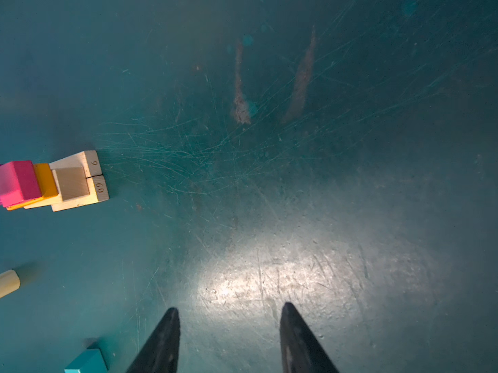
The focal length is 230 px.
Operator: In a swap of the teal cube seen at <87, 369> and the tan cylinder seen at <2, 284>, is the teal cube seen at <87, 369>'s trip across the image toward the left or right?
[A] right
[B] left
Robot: [B]
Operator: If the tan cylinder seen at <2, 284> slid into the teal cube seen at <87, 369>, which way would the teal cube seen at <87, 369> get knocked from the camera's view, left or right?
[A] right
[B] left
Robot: [A]
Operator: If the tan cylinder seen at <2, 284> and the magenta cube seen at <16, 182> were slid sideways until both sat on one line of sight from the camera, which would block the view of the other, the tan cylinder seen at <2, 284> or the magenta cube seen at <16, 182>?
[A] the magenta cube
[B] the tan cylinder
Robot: [A]
